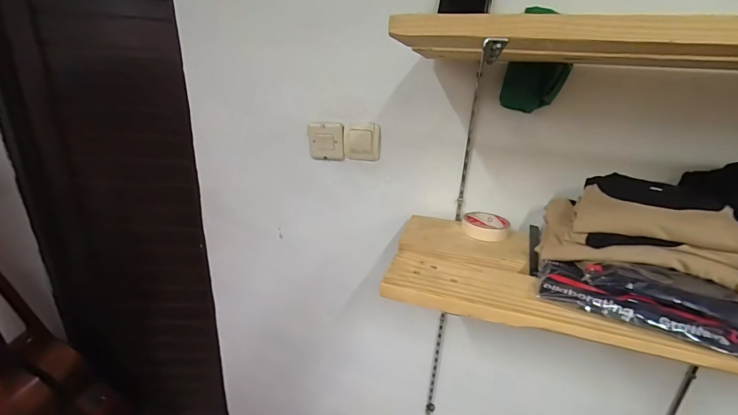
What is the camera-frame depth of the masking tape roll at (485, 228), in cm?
65.2
